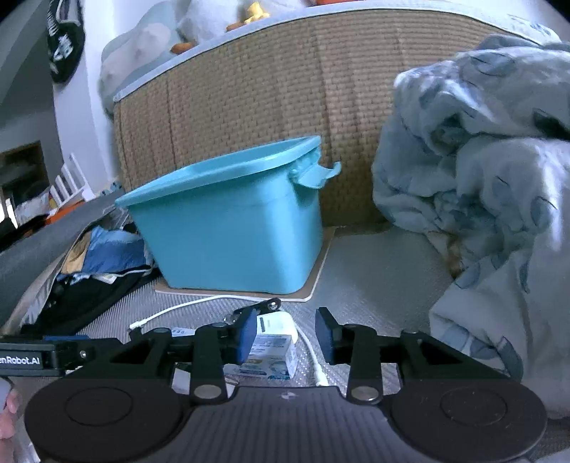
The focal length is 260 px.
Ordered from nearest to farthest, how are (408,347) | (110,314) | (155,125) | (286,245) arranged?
1. (408,347)
2. (286,245)
3. (110,314)
4. (155,125)

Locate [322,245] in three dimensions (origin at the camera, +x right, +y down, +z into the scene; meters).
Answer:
(0.056, -0.011, 0.398)

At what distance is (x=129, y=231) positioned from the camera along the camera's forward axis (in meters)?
0.501

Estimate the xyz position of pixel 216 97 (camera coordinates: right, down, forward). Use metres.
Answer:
(-0.140, -0.319, 0.463)

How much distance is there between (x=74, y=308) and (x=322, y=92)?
0.572 m

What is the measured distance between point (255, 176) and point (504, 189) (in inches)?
7.99

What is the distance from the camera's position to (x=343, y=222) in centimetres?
45.6

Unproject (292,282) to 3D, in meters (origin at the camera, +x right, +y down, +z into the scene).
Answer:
(0.009, 0.033, 0.297)

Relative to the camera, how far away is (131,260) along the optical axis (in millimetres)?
417

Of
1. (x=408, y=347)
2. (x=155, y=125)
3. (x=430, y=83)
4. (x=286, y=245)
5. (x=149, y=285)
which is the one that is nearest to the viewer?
(x=408, y=347)

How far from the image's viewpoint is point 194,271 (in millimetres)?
333

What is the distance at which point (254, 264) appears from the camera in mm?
292

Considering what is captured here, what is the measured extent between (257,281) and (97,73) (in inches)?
34.51

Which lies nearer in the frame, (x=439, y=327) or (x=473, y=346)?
(x=473, y=346)

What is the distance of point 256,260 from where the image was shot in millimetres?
288

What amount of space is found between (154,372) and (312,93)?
491 mm

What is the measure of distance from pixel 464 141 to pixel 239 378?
11.32 inches

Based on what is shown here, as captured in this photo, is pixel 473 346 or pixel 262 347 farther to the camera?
pixel 262 347

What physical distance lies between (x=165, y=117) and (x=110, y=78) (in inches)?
11.80

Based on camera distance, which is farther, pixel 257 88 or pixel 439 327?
pixel 257 88

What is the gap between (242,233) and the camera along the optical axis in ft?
0.893

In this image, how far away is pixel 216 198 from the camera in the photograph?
254 millimetres

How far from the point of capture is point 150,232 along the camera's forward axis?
12.57 inches
